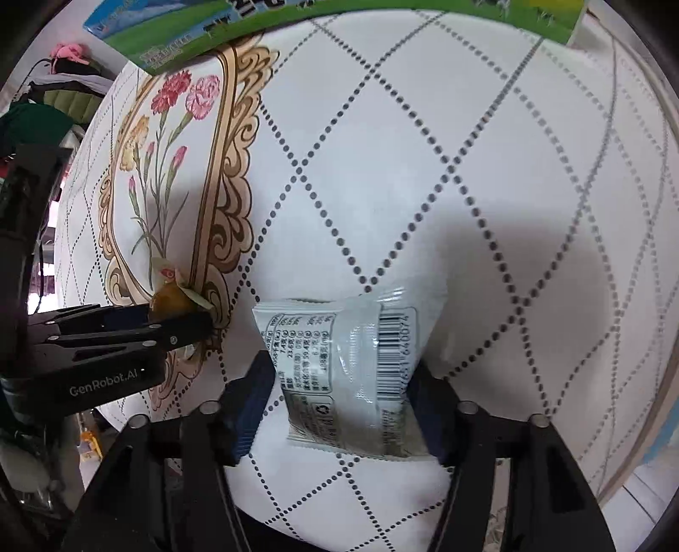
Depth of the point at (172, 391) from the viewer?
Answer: approximately 17.8 cm
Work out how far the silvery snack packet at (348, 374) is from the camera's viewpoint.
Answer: approximately 9.2 cm
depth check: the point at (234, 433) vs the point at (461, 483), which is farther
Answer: the point at (234, 433)
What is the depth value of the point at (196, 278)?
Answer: approximately 15.3 cm
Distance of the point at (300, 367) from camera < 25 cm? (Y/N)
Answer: Y
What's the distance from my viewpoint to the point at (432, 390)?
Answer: approximately 8.2 cm
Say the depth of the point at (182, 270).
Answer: approximately 15.7 cm
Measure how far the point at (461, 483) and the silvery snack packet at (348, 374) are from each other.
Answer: approximately 5.6 cm
